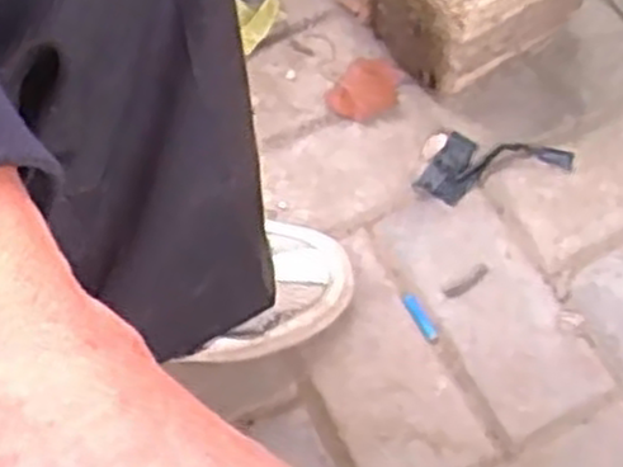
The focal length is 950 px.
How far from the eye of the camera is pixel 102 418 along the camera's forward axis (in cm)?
19.4

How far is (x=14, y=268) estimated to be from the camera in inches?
7.90

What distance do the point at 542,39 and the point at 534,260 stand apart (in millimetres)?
198

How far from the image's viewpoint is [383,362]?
70.5 cm

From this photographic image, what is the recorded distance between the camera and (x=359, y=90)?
81.2cm

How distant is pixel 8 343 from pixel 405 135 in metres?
0.629

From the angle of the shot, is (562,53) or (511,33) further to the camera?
(562,53)

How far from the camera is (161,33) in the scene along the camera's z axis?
0.421m

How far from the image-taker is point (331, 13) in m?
0.854

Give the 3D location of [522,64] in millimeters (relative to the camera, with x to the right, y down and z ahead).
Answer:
(184, -148, 824)

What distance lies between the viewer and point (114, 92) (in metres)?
0.417

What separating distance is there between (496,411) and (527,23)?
0.303m

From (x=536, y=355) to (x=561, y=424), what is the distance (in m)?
0.052

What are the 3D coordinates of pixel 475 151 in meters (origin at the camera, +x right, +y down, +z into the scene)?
(0.135, -0.068, 0.784)

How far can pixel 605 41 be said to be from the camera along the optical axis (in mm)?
841

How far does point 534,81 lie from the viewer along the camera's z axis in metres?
0.824

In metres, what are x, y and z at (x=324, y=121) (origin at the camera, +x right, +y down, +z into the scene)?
(0.011, -0.096, 0.802)

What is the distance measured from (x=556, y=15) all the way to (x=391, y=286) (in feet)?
0.874

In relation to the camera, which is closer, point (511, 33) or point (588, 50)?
point (511, 33)

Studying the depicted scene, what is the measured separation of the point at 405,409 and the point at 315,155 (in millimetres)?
224
